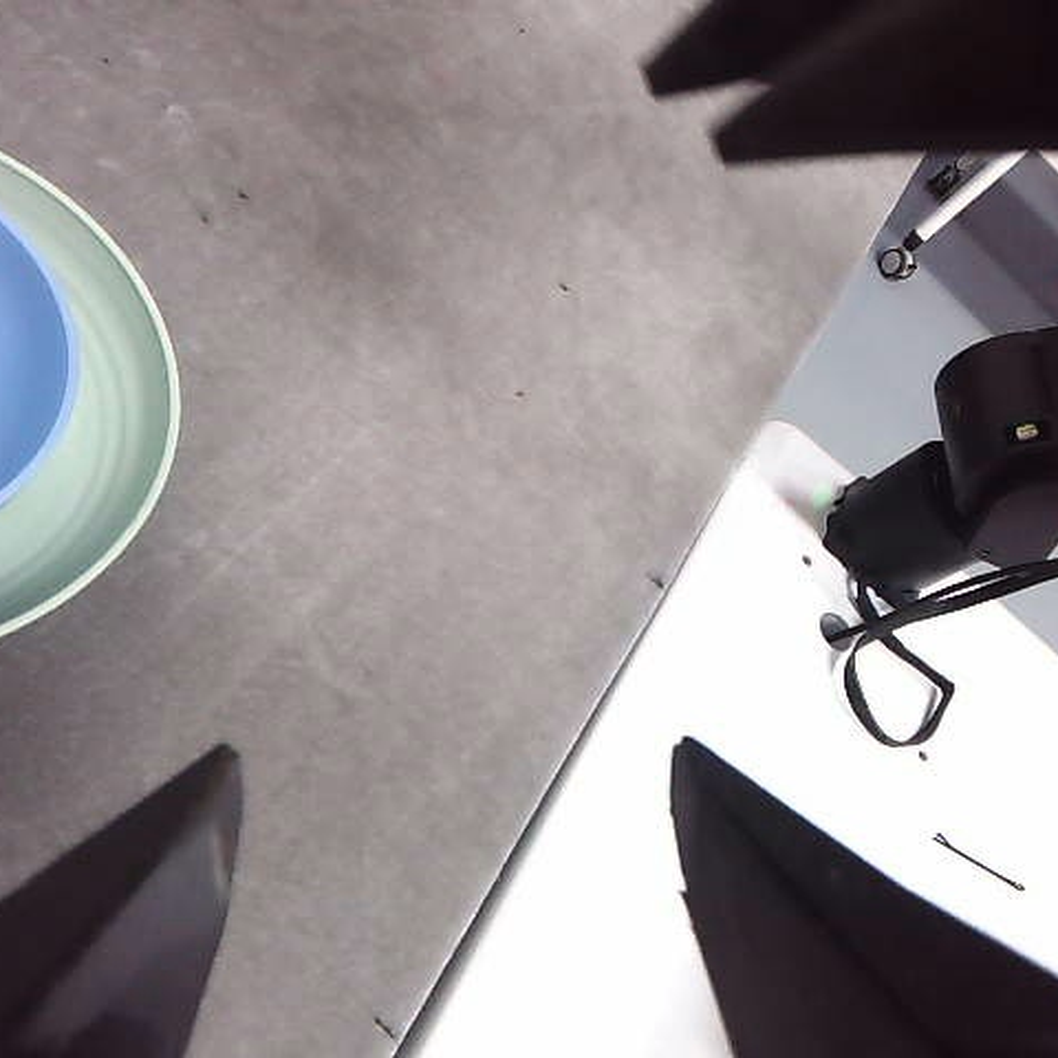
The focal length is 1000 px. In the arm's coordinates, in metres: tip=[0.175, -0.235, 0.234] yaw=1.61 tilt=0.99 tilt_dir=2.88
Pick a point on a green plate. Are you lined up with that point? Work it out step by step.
Green plate: at (5, 574)
Where the gripper would land, going straight down: (162, 1003)
Error right in the picture ≈ -0.067 m
Error up in the picture ≈ 0.102 m
Picture right, in the arm's axes = (cos(yaw), sin(yaw)) = (cos(1.61), sin(1.61)) = (-0.039, 0.999)
Picture up, in the arm's axes = (-sin(yaw), cos(yaw)) = (-0.999, -0.039)
Move = error right * picture right + error up * picture up = -0.067 * (-0.039, 0.999) + 0.102 * (-0.999, -0.039) = (-0.099, -0.071) m
New position = tip + move = (0.175, -0.235) + (-0.099, -0.071) = (0.076, -0.306) m
Distance to move = sqrt((-0.099)^2 + (-0.071)^2) = 0.122 m
Lined up (within 0.02 m)? 0.122 >= 0.02, so no
